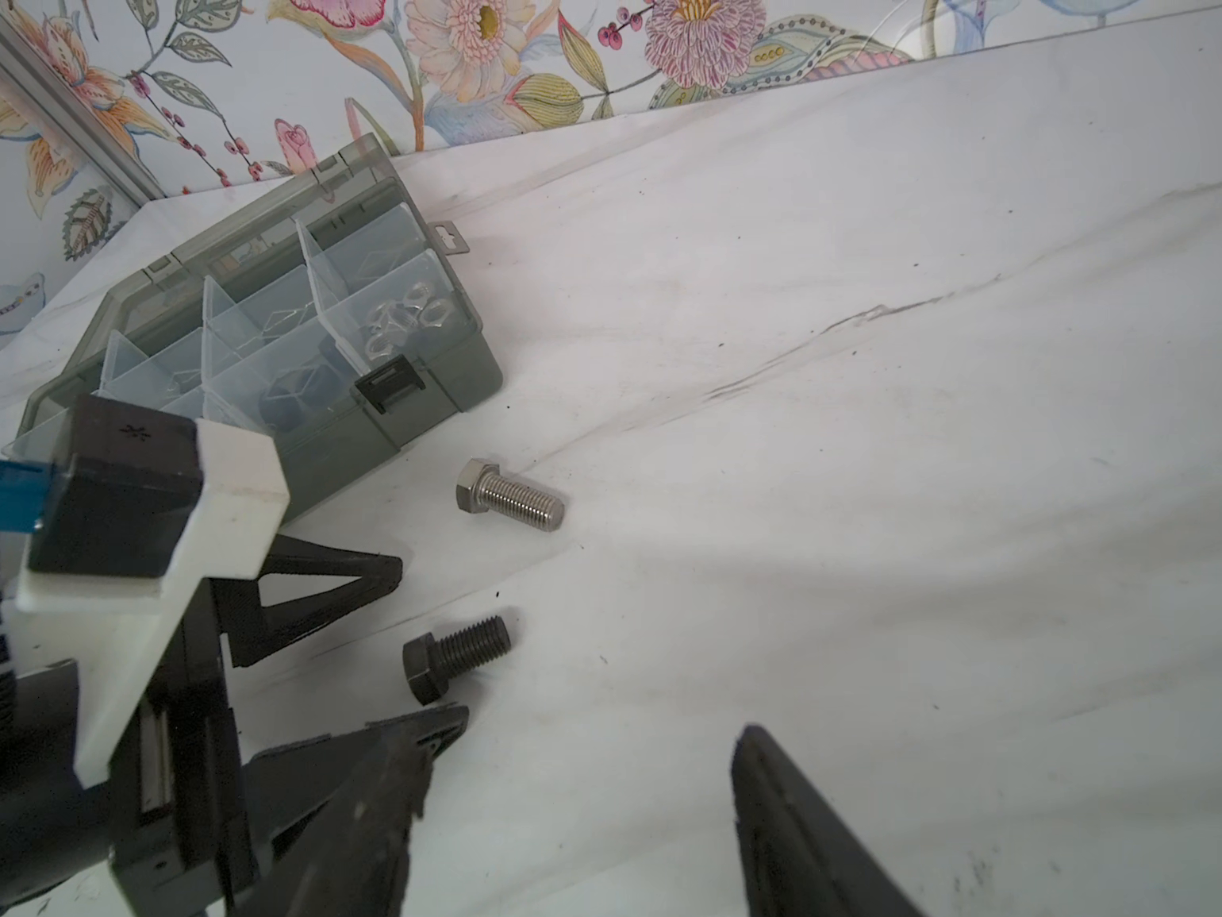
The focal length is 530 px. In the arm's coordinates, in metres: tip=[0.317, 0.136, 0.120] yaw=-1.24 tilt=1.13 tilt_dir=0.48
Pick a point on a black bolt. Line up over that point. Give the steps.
Black bolt: pixel (434, 660)
Spot straight below the gripper: (661, 809)
Offset right in the picture ≈ -0.083 m
Offset up in the picture ≈ 0.049 m
Picture right, in the arm's axes = (cos(yaw), sin(yaw)) = (cos(-1.24), sin(-1.24)) = (0.325, -0.946)
Picture up, in the arm's axes = (-sin(yaw), cos(yaw)) = (0.946, 0.325)
Move = offset right × picture right + offset up × picture up = -0.083 × (0.325, -0.946) + 0.049 × (0.946, 0.325) = (0.019, 0.094) m
Target = tip + move = (0.317, 0.136) + (0.019, 0.094) = (0.336, 0.230) m
Distance to move = √(0.019² + 0.094²) = 0.096 m
Lined up before the move (within 0.02 m)? 0.096 ≥ 0.02, so no
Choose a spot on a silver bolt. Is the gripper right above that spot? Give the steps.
Silver bolt: pixel (487, 491)
Spot straight below the gripper: (661, 809)
Offset right in the picture ≈ -0.065 m
Offset up in the picture ≈ 0.119 m
Picture right, in the arm's axes = (cos(yaw), sin(yaw)) = (cos(-1.24), sin(-1.24)) = (0.325, -0.946)
Picture up, in the arm's axes = (-sin(yaw), cos(yaw)) = (0.946, 0.325)
Move = offset right × picture right + offset up × picture up = -0.065 × (0.325, -0.946) + 0.119 × (0.946, 0.325) = (0.091, 0.100) m
Target = tip + move = (0.317, 0.136) + (0.091, 0.100) = (0.408, 0.236) m
Distance to move = √(0.091² + 0.100²) = 0.135 m
Lined up (within 0.02 m)? 0.135 ≥ 0.02, so no
